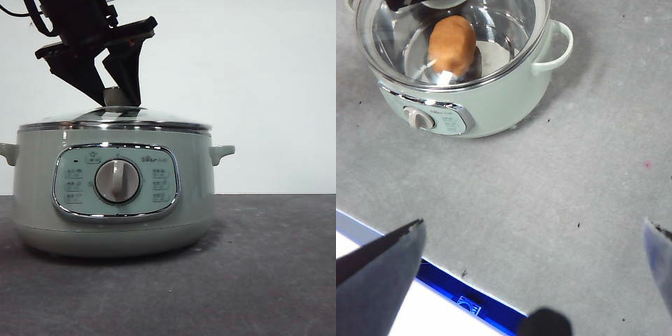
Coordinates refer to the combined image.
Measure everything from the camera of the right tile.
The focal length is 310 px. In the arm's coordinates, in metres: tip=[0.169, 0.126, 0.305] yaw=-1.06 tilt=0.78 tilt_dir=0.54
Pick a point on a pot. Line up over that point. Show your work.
Pot: pixel (487, 98)
Going straight down, the gripper lands at: (543, 278)
Error right in the image: about -0.068 m
Error up in the image: about 0.194 m
Image right, in the arm's axes = (cos(yaw), sin(yaw)) = (cos(-1.06), sin(-1.06)) = (0.489, -0.872)
Image up, in the arm's axes = (-sin(yaw), cos(yaw)) = (0.872, 0.489)
Move = error right * image right + error up * image up = -0.068 * (0.489, -0.872) + 0.194 * (0.872, 0.489) = (0.136, 0.154) m
New position = tip + move = (0.169, 0.126) + (0.136, 0.154) = (0.305, 0.280) m
Distance to move = sqrt(0.136^2 + 0.154^2) = 0.205 m
Lined up before the move (within 0.02 m)? 0.205 >= 0.02, so no
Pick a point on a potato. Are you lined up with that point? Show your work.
Potato: pixel (452, 43)
Going straight down, the gripper lands at: (543, 278)
Error right in the image: about -0.119 m
Error up in the image: about 0.274 m
Image right, in the arm's axes = (cos(yaw), sin(yaw)) = (cos(-1.06), sin(-1.06)) = (0.489, -0.872)
Image up, in the arm's axes = (-sin(yaw), cos(yaw)) = (0.872, 0.489)
Move = error right * image right + error up * image up = -0.119 * (0.489, -0.872) + 0.274 * (0.872, 0.489) = (0.181, 0.238) m
New position = tip + move = (0.169, 0.126) + (0.181, 0.238) = (0.350, 0.364) m
Distance to move = sqrt(0.181^2 + 0.238^2) = 0.299 m
Lined up (within 0.02 m)? 0.299 >= 0.02, so no
